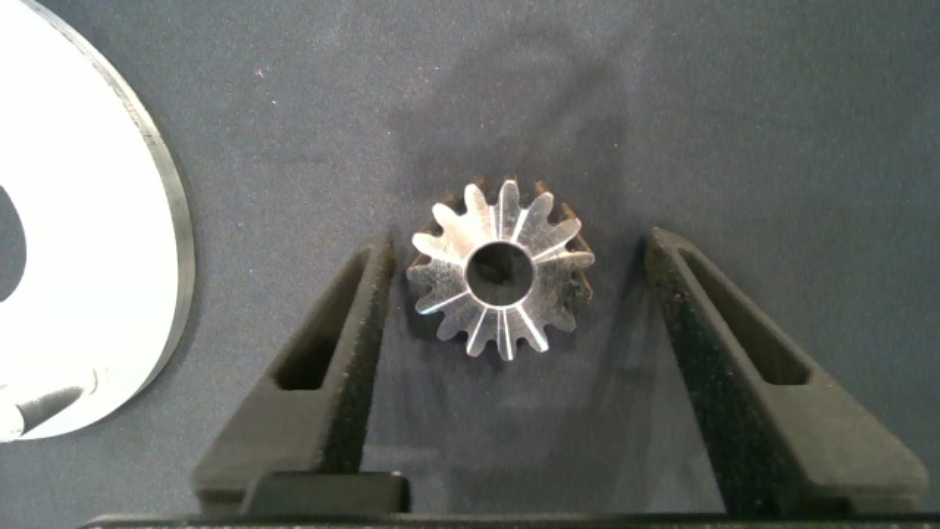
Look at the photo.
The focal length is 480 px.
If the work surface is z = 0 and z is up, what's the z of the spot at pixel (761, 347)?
0.044m
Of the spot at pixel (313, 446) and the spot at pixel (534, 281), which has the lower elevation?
The spot at pixel (534, 281)
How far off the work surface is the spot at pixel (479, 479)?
0.000m
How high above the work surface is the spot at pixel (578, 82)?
0.000m
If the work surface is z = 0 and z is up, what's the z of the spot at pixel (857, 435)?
0.066m
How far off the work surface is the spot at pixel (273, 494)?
0.080m
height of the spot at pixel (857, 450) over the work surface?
0.069m
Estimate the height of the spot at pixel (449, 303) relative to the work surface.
0.022m
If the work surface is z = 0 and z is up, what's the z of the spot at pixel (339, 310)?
0.041m
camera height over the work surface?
0.129m
